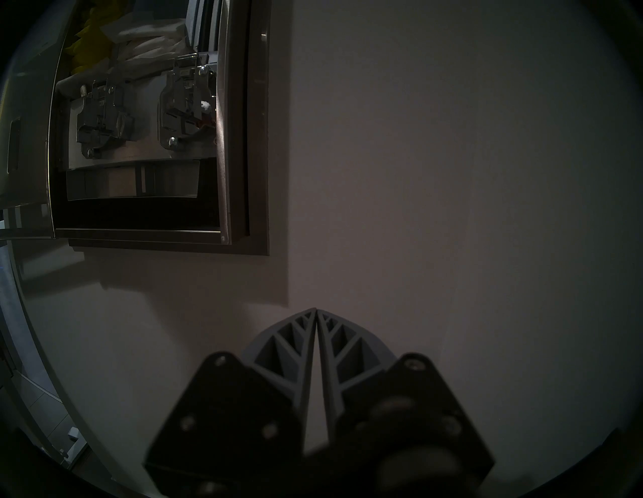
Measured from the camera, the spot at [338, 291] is 322 mm away.
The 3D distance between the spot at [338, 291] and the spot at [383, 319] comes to 75 mm.
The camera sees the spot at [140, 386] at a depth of 394 mm.
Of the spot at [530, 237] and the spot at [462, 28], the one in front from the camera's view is the spot at [462, 28].
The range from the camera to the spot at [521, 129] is 256 mm.
